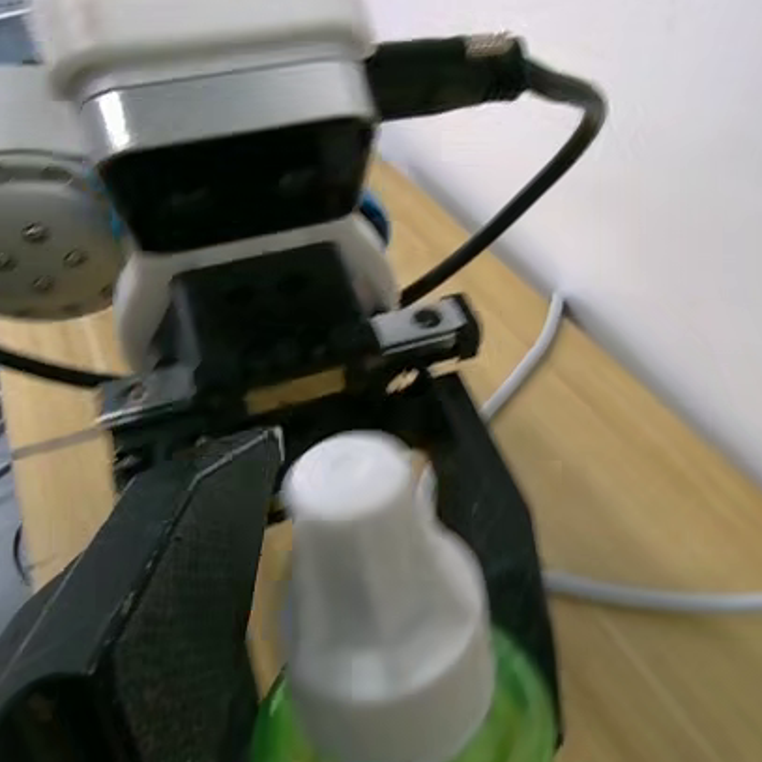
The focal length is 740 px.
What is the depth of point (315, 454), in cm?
9.2
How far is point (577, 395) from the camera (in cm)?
37.2
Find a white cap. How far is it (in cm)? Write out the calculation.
Pixel: (390, 680)
Endpoints: (291, 616), (485, 596)
Apparent span = √((485 − 291)² + (616 − 596)²) = 195 px
Actual span ≈ 2.5 cm
Depth = focal length × actual span ÷ apparent span = 740 × 2.5 ÷ 195 = 9.5 cm
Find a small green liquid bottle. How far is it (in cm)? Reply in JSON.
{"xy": [407, 712], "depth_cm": 9.0}
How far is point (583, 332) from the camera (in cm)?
44.4
